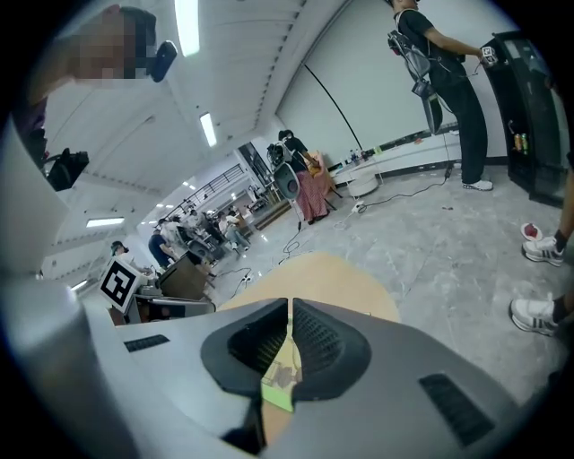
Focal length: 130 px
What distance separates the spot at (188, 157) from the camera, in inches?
121.0 in
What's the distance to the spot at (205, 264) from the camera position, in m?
2.862 m
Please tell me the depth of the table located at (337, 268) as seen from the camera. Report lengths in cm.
34.4 cm
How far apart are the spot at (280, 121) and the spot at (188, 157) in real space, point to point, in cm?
286.2 cm
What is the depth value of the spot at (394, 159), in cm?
165.6 cm
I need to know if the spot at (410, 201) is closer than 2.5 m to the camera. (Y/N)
Y
